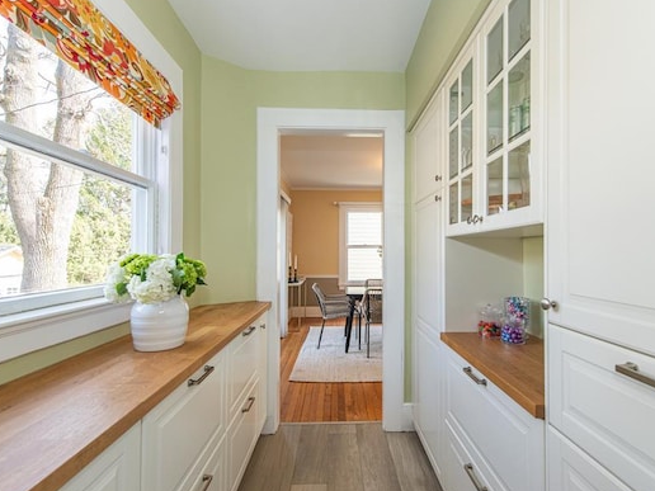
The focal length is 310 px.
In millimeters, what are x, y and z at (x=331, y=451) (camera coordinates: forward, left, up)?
(1977, -39, -1329)

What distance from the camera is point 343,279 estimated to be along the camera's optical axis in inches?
244

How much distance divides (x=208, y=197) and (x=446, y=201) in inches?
63.4

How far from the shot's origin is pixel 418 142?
6.71ft

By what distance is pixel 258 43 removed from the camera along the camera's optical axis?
6.78ft

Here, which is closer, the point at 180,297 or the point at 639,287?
the point at 639,287

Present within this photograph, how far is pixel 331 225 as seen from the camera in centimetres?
623

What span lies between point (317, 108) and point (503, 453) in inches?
88.3

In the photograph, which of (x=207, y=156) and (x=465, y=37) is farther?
(x=207, y=156)

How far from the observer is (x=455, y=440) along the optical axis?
135 centimetres

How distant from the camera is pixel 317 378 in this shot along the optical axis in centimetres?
312

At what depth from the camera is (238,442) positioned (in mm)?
1595

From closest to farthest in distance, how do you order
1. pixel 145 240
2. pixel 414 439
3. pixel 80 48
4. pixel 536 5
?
pixel 536 5 < pixel 80 48 < pixel 145 240 < pixel 414 439

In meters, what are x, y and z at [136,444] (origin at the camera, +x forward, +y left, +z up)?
(0.81, 0.48, -0.50)

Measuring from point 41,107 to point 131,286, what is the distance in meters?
0.67

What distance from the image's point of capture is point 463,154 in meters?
1.35

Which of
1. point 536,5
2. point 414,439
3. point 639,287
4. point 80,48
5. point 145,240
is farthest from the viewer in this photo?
point 414,439

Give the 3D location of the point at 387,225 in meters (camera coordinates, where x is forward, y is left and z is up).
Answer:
(2.24, -0.45, 0.15)

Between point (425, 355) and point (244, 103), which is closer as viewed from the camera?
point (425, 355)

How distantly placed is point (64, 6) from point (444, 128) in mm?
1542

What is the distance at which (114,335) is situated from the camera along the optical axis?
4.56 ft

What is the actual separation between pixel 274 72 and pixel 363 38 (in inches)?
27.8

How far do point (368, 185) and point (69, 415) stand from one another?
221 inches
